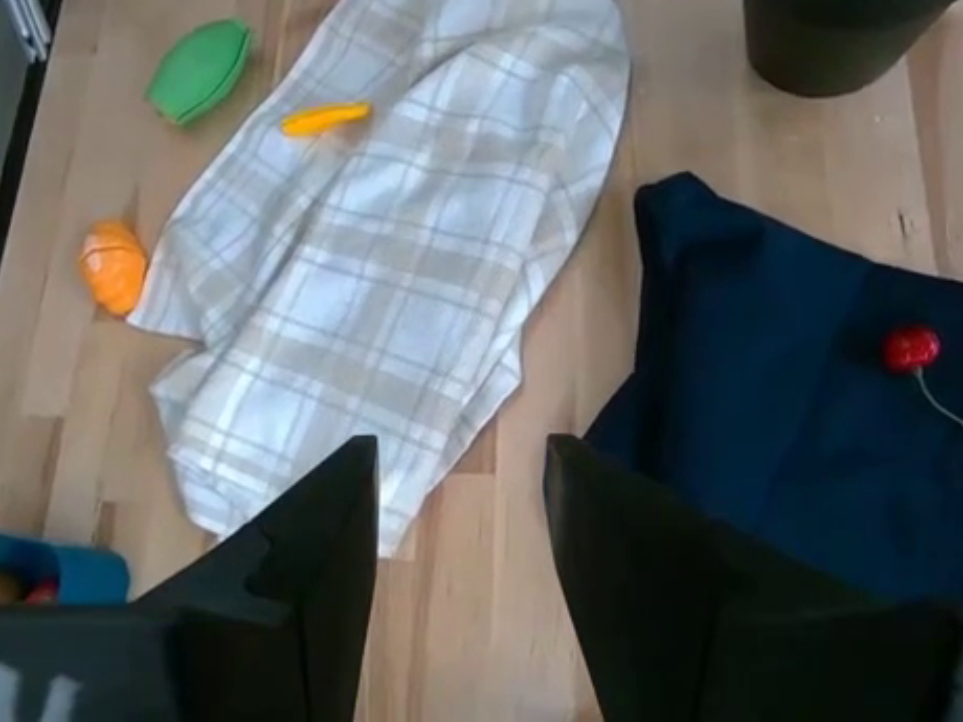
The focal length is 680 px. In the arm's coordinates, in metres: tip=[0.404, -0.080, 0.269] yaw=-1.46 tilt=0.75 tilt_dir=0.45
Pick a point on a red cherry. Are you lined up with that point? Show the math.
Red cherry: pixel (911, 346)
Going straight down, the gripper lands at: (581, 543)
Gap right in the image ~ 0.161 m
Gap up in the image ~ 0.086 m
Image right, in the arm's axes = (cos(yaw), sin(yaw)) = (cos(-1.46), sin(-1.46)) = (0.111, -0.994)
Image up, in the arm's axes = (-sin(yaw), cos(yaw)) = (0.994, 0.111)
Move = gap right * image right + gap up * image up = 0.161 * (0.111, -0.994) + 0.086 * (0.994, 0.111) = (0.103, -0.150) m
Goal = tip + move = (0.404, -0.080) + (0.103, -0.150) = (0.507, -0.230) m
Length of the move = sqrt(0.103**2 + (-0.150)**2) = 0.182 m
Lined up (within 0.02 m)? 0.182 >= 0.02, so no
